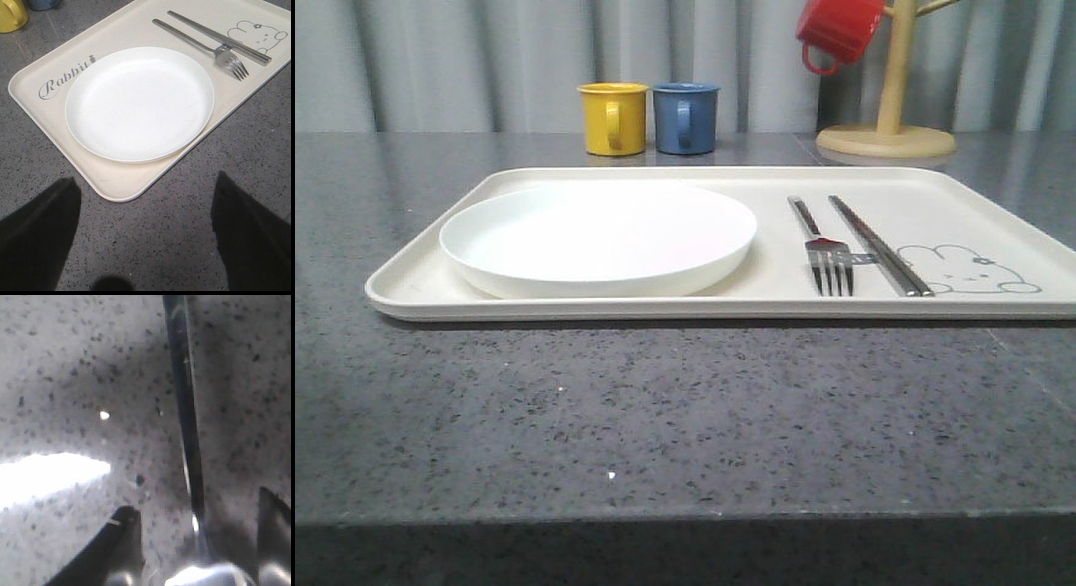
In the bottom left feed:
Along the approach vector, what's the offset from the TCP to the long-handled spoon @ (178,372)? It's 0.037 m.
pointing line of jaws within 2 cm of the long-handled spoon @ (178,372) Nope.
